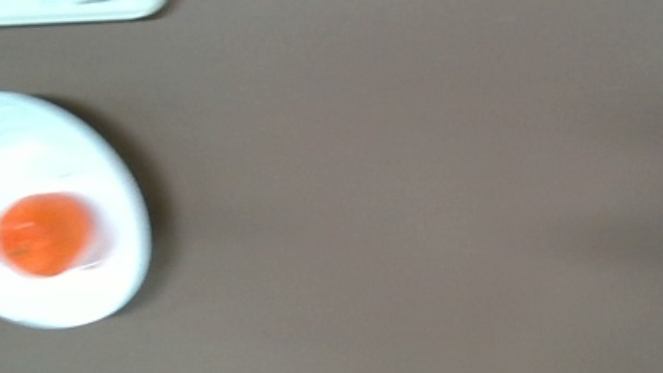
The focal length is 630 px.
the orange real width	7.8 cm
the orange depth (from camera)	53.9 cm
